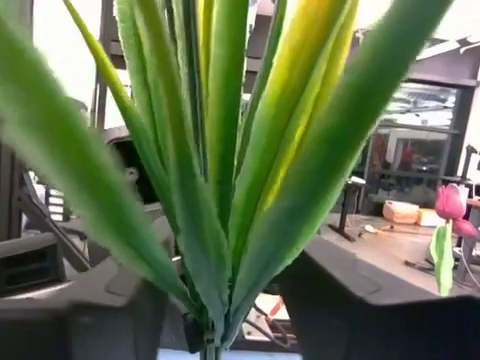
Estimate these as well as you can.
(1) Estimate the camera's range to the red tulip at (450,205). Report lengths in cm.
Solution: It's 42.0 centimetres away.
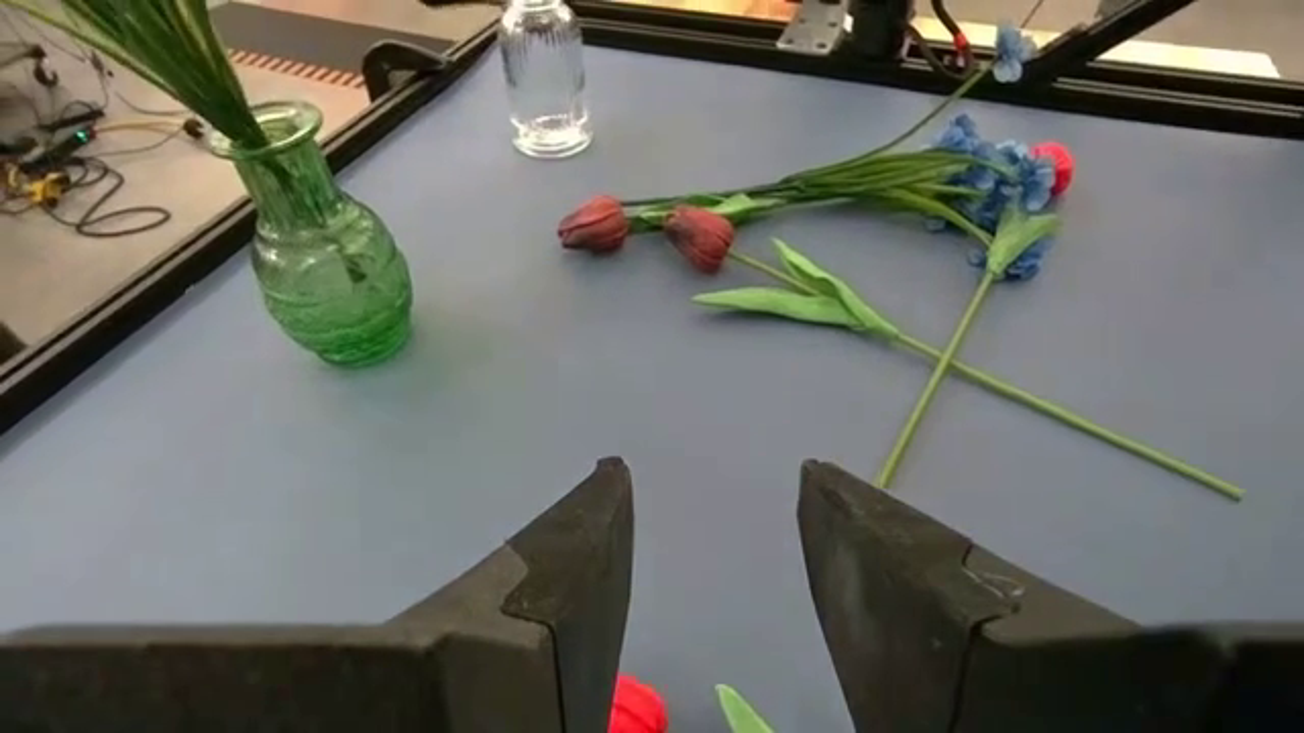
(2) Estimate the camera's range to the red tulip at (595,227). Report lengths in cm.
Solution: It's 42.0 centimetres away.
